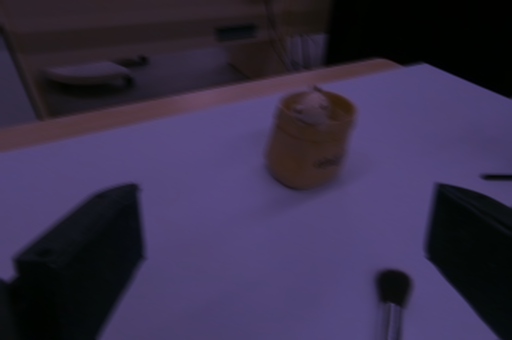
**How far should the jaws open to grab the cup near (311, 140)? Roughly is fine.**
approx. 3in

